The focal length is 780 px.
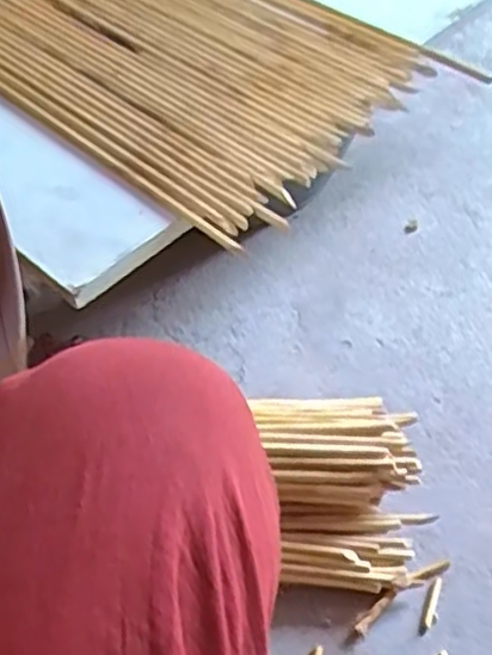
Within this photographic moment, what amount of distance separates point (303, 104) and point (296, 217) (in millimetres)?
217

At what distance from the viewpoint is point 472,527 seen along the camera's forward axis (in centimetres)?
73.1

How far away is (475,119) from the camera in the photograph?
3.729 ft

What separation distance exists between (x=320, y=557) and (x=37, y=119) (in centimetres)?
51.9

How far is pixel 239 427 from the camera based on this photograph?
37.0 cm

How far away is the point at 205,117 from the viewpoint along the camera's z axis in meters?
0.81

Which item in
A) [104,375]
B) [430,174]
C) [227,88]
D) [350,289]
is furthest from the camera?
[430,174]

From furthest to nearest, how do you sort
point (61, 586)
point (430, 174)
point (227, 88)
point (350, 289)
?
point (430, 174)
point (350, 289)
point (227, 88)
point (61, 586)

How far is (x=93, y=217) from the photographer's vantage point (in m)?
0.74

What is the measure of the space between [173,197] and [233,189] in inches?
2.33

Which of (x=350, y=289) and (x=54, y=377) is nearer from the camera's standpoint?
(x=54, y=377)

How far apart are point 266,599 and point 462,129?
903 mm

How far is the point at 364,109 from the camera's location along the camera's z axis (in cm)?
82.2

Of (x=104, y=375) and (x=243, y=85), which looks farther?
(x=243, y=85)

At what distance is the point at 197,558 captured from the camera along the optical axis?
1.091 ft

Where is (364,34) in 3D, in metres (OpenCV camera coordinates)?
(0.139, -0.344, 0.932)

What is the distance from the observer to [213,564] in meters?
0.34

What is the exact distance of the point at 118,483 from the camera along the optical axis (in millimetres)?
330

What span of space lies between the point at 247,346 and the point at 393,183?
0.33 m

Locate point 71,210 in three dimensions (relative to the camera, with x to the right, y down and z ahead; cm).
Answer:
(-16.8, -11.2, 74.6)

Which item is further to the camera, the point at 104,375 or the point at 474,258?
the point at 474,258

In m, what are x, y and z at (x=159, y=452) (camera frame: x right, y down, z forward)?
(-0.038, 0.055, 0.341)
